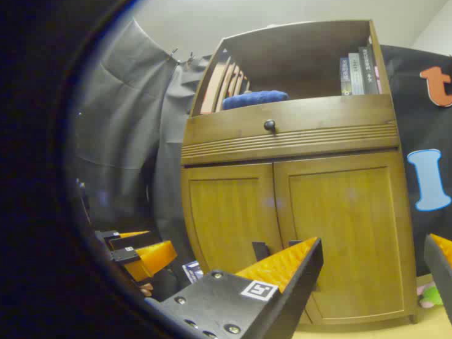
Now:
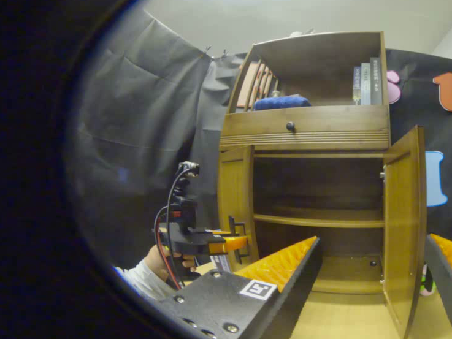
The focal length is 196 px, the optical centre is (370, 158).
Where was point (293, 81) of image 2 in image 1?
[267, 81]
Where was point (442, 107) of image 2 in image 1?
[432, 102]
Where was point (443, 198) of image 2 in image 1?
[447, 199]
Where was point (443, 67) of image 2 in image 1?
[427, 61]
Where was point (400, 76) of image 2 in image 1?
[384, 71]
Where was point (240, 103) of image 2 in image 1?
[205, 108]
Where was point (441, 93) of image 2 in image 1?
[429, 88]
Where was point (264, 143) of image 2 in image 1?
[236, 151]
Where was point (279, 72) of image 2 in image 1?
[252, 71]
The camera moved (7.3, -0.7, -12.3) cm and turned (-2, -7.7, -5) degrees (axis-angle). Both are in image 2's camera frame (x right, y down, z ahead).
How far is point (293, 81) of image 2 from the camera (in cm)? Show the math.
Match in image 1: (267, 81)
Lens distortion: too large to triangulate
Depth by eye ≈ 97.8 cm
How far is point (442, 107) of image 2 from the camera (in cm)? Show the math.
Match in image 1: (432, 102)
Lens distortion: too large to triangulate
Depth by eye ≈ 101.4 cm
